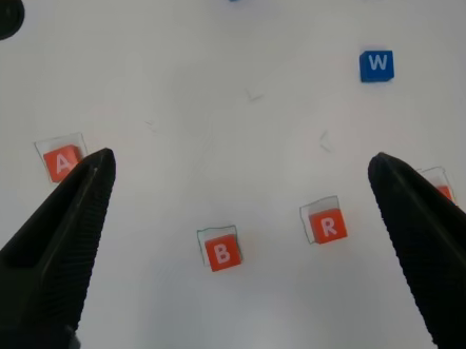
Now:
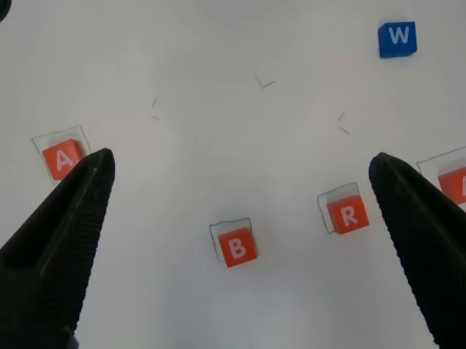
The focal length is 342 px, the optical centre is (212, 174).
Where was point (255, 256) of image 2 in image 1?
[240, 262]
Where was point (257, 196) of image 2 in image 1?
[244, 205]
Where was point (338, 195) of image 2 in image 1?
[319, 207]
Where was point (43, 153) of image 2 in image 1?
[44, 156]
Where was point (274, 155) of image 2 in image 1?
[261, 167]
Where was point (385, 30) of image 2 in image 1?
[365, 57]
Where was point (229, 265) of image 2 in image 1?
[214, 269]
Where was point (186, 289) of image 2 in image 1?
[172, 291]
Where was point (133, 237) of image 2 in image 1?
[124, 240]
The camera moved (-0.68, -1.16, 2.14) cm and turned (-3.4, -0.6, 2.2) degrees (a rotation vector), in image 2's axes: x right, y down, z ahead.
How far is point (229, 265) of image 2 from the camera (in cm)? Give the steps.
In image 1: (214, 269)
Lens distortion: small
Corrected for the turn = (214, 269) rotated by (3.4, 0.6, -2.2) degrees = (221, 247)
Shift in y = 247 - 265 = -18 px
Pixels from centre = 247 - 174 = 73 px
Depth = (focal length · move down - pixels from centre · move ahead) / shift = (342 · (-1.16) - 73 · 2.14) / (-18) = (-396.72 - 156.22) / (-18) = -552.94 / (-18) = 30.7 cm
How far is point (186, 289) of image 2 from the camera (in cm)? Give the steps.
In image 1: (172, 291)
Lens distortion: small
Corrected for the turn = (172, 291) rotated by (3.4, 0.6, -2.2) degrees = (180, 270)
Shift in y = 270 - 289 = -19 px
Pixels from centre = 270 - 174 = 96 px
Depth = (focal length · move down - pixels from centre · move ahead) / shift = (342 · (-1.16) - 96 · 2.14) / (-19) = (-396.72 - 205.44) / (-19) = -602.16 / (-19) = 31.7 cm
